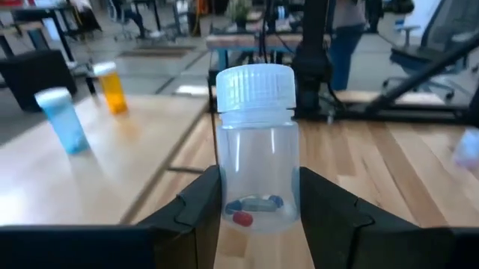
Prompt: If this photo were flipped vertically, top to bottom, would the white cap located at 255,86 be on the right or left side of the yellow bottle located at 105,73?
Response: Right.

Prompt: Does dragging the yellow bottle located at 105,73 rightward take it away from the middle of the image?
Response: No.

